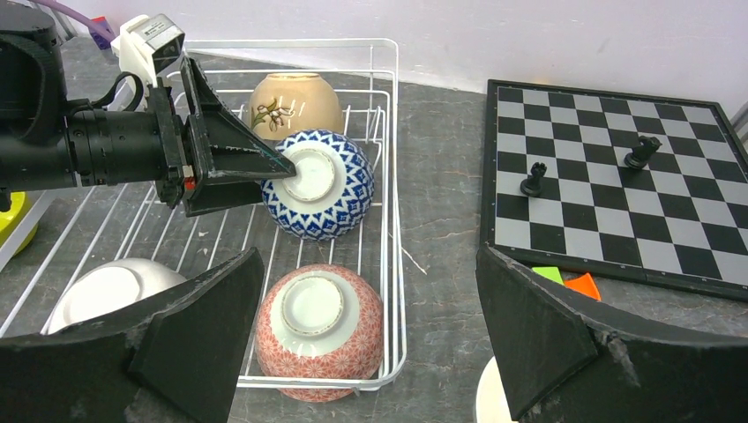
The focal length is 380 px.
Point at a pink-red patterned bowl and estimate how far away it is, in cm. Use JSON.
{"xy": [317, 339], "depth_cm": 27.8}
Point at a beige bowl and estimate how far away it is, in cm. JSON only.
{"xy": [295, 105], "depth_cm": 40.1}
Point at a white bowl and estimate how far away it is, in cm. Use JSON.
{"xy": [128, 279], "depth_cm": 30.6}
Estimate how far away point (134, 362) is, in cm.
6.9
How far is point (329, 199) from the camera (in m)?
0.349
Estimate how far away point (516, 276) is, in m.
0.109
